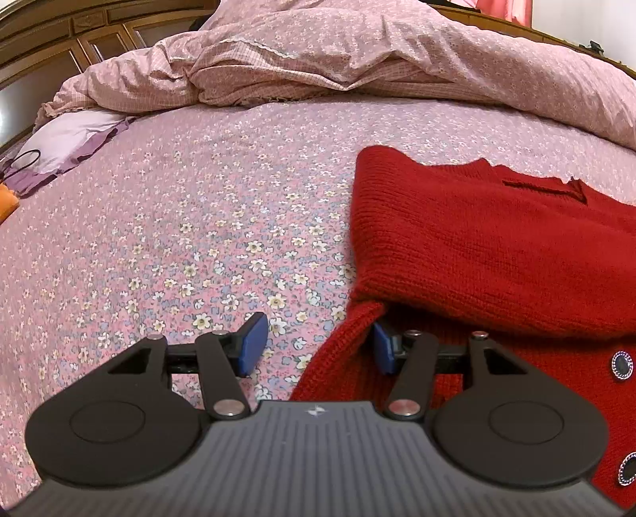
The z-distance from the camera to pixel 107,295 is 18 cm.
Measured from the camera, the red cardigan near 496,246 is 15 cm away.
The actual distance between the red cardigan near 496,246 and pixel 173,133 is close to 49 cm.
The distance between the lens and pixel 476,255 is 14 cm.
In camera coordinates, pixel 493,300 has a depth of 12 cm.
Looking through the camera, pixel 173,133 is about 44 cm away.
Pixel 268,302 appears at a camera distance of 18 cm.
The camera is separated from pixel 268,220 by 24 cm.
